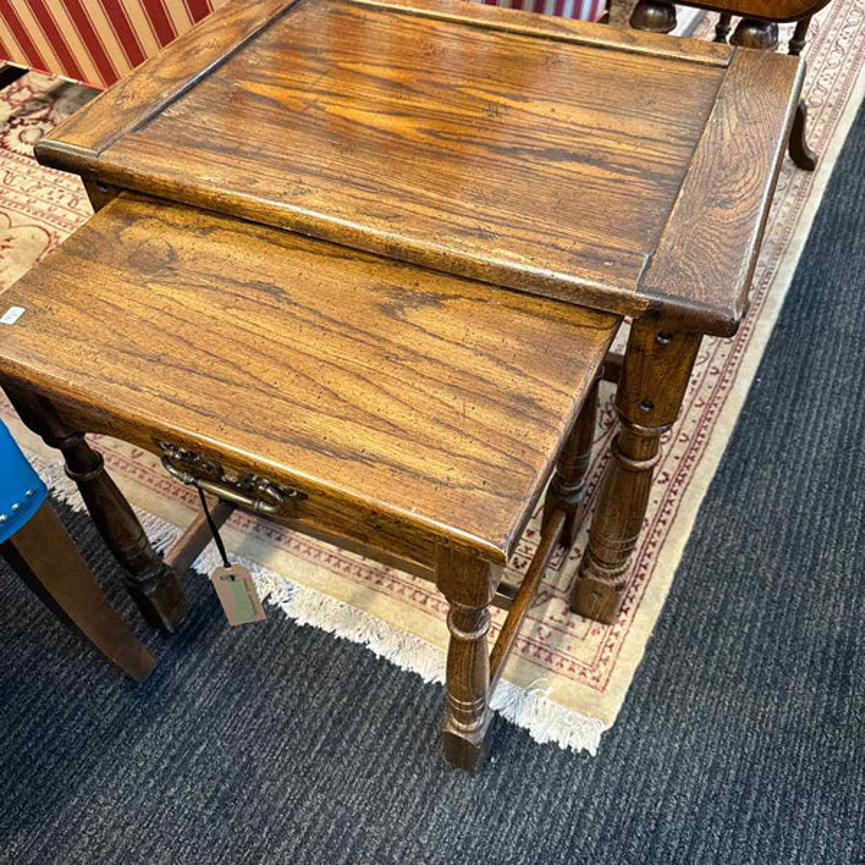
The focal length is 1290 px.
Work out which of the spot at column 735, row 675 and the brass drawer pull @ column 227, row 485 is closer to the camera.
the brass drawer pull @ column 227, row 485
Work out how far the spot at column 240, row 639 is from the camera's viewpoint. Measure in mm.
approx. 1385 mm
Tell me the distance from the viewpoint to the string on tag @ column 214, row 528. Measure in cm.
approx. 121.0 cm
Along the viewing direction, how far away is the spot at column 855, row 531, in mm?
approx. 1458 mm
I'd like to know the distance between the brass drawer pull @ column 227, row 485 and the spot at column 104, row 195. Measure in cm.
approx. 32.3 cm
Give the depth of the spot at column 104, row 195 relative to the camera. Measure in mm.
approx. 1167 mm
